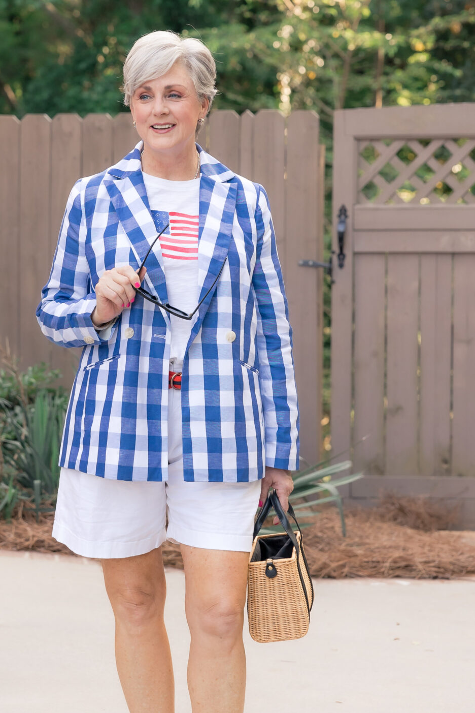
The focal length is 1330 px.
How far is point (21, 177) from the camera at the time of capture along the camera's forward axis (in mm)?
6840

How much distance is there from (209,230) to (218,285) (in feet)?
0.41

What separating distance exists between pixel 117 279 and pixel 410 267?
379 cm

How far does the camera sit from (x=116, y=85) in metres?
15.1

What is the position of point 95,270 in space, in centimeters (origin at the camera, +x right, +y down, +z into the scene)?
(-32, -20, 300)

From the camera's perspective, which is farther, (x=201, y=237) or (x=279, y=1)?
(x=279, y=1)

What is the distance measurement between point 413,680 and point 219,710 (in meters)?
1.37

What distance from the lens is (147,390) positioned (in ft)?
9.55

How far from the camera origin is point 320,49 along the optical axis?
12.8 metres

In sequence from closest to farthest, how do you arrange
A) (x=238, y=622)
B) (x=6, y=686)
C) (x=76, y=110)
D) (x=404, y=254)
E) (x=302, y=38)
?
(x=238, y=622) → (x=6, y=686) → (x=404, y=254) → (x=302, y=38) → (x=76, y=110)

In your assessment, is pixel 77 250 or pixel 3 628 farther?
pixel 3 628

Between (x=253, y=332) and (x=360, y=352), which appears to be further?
(x=360, y=352)

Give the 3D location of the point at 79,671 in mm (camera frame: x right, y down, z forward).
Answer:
(-481, 958, 4090)

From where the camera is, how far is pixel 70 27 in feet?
53.6

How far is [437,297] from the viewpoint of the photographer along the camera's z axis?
6.43 metres

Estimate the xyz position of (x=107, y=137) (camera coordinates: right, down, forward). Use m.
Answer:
(-0.66, -1.11, 6.71)

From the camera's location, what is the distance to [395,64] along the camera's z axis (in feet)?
47.7

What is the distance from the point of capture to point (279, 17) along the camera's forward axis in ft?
44.4

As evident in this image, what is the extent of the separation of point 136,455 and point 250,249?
54 centimetres

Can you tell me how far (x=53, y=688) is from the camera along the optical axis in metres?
3.93

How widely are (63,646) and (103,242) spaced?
180 cm

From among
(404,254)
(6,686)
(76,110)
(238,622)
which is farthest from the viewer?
(76,110)

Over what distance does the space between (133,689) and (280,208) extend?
12.4 ft
